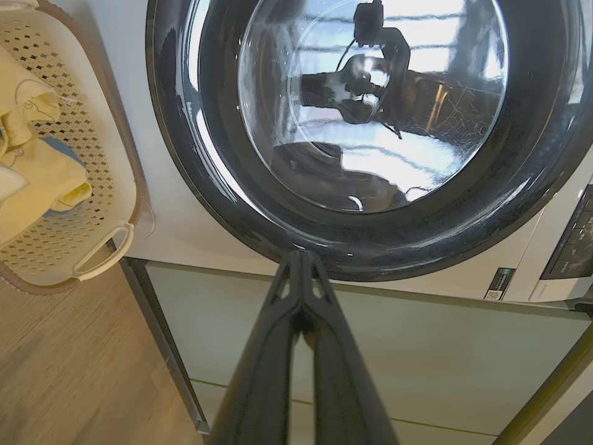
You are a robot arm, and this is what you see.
Estimate how far the spot at <254, 164> lies from the spot at <154, 168> in the physical scene. [inches] Number only.
Answer: 6.6
Estimate how far the spot at <152, 411> lies from the spot at <83, 172> in the physical scene. [inches] Number only.
Answer: 28.2
Estimate how far the spot at <462, 54> lies from the spot at <551, 80> in the physical scene. [inches] Number only.
Answer: 3.5
